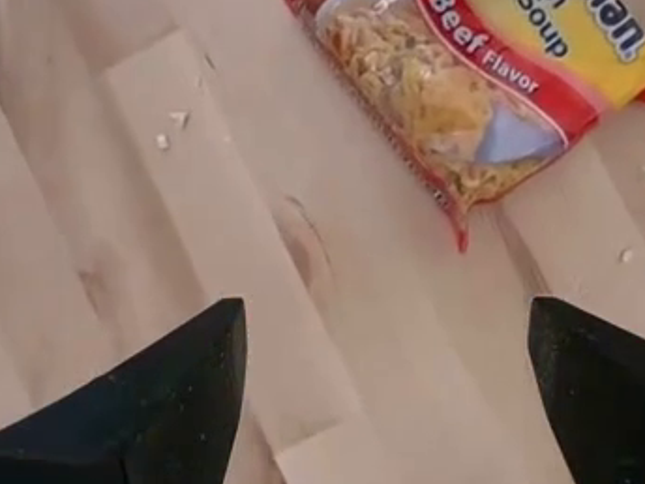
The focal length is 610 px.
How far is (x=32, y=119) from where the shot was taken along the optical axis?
282mm

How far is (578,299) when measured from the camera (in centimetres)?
25.7

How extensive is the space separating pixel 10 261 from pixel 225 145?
0.374ft

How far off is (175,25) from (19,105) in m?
0.082

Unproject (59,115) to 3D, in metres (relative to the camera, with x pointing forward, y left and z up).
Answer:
(0.280, 0.121, 0.059)

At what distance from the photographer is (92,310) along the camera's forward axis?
0.279 m

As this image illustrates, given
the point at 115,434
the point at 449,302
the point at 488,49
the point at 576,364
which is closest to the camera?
the point at 115,434

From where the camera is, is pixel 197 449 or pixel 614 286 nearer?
pixel 197 449

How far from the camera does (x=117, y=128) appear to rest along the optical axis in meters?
0.277

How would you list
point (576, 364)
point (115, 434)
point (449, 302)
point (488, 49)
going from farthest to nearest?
1. point (449, 302)
2. point (488, 49)
3. point (576, 364)
4. point (115, 434)

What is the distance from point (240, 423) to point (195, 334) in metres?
0.195

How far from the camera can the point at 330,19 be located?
0.238 m

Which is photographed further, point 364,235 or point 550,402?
point 364,235

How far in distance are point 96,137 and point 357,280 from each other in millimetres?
135

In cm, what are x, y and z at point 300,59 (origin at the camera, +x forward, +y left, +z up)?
(26.8, 1.0, 8.2)

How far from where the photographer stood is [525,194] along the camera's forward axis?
25.8 centimetres

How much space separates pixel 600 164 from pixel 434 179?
3.02 inches

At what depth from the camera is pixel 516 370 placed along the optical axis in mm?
259

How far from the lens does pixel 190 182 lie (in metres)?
0.274

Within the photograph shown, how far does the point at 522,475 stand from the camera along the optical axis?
0.259 meters

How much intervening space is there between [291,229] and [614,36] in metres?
0.150

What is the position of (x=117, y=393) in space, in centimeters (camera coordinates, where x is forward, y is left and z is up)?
(7.0, 2.3, -1.7)

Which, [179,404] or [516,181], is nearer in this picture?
[179,404]
